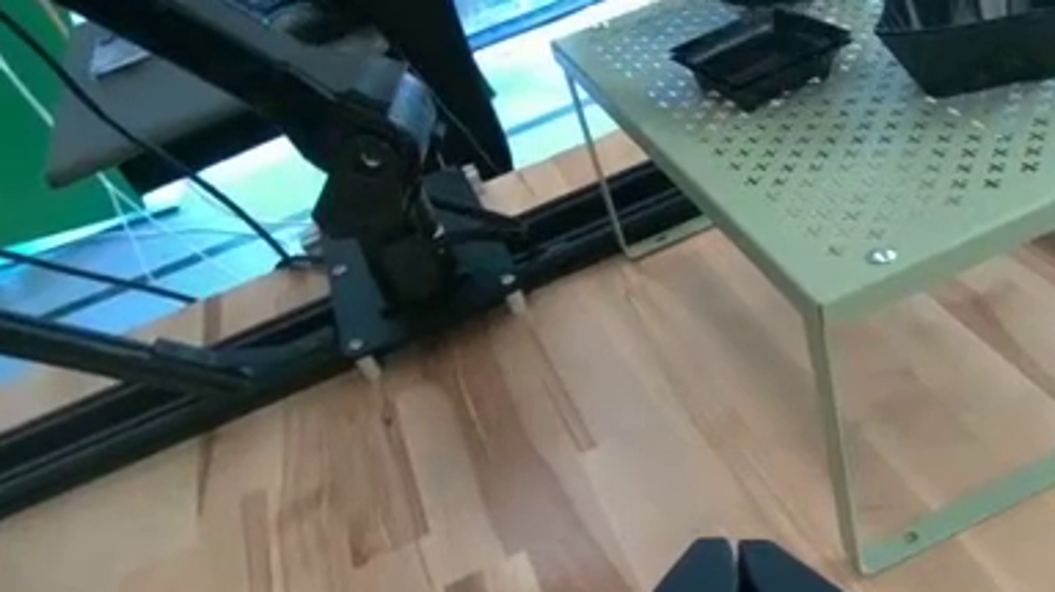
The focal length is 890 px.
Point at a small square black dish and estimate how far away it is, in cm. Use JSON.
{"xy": [756, 59], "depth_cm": 41.0}
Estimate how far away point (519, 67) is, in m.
2.813
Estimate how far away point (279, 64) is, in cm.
49.2
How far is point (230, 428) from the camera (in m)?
0.583
